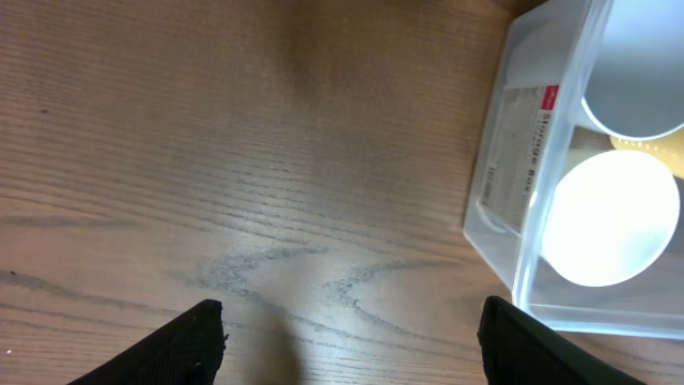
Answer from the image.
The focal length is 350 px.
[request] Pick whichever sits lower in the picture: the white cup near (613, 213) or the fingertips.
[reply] The fingertips.
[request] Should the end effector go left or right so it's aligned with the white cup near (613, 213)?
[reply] Right.
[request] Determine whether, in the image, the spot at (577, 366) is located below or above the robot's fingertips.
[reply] Below.
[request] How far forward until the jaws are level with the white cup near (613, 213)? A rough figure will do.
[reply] Roughly 9 centimetres.
